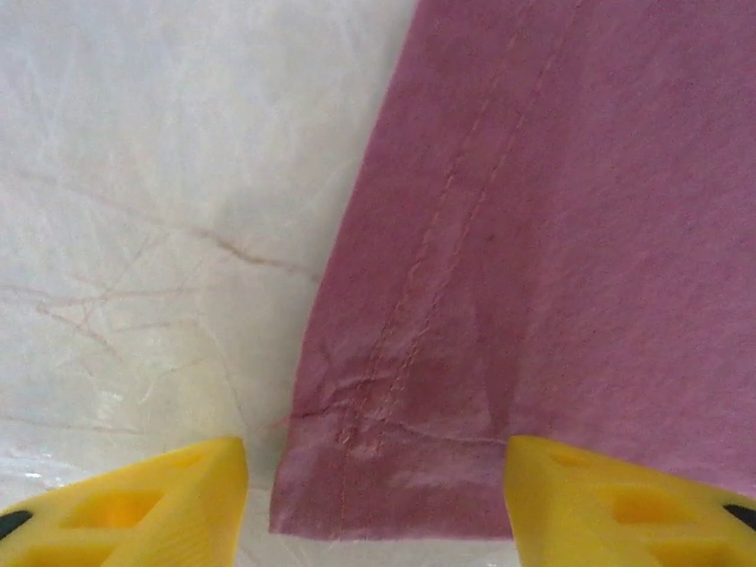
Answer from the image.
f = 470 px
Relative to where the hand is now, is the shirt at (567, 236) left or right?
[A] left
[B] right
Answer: [B] right
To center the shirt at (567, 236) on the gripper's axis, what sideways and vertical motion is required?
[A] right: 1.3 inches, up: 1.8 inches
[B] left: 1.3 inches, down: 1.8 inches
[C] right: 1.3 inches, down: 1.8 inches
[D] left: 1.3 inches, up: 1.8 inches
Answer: [A] right: 1.3 inches, up: 1.8 inches
